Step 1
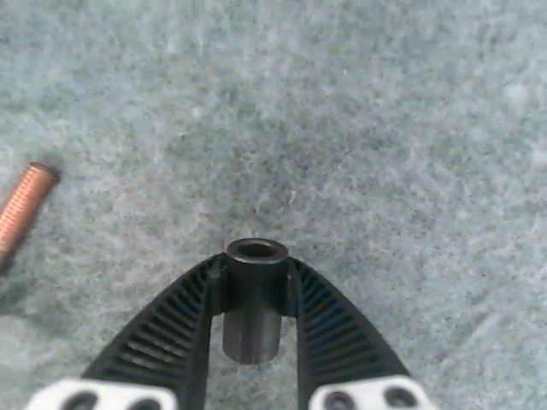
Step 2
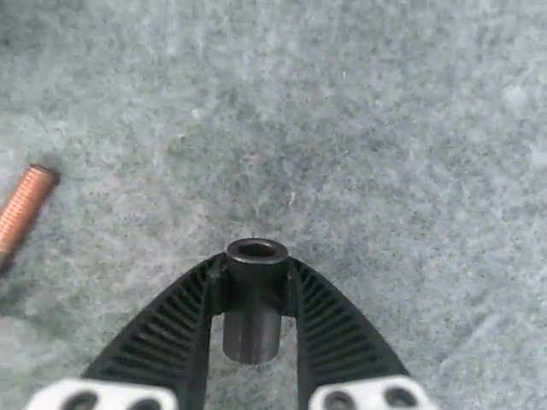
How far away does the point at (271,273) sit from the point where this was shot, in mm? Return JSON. {"result_mm": 113}
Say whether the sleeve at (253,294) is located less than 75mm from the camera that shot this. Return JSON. {"result": false}
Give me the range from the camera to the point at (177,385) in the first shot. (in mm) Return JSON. {"result_mm": 79}
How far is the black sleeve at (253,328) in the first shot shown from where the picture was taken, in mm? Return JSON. {"result_mm": 118}
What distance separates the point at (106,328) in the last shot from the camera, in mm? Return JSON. {"result_mm": 138}
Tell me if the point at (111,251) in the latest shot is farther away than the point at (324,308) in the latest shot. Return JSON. {"result": true}
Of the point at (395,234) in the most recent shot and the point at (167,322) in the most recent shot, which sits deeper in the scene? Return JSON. {"result": "point at (395,234) in the most recent shot"}
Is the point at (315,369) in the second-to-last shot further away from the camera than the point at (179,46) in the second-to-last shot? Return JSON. {"result": false}
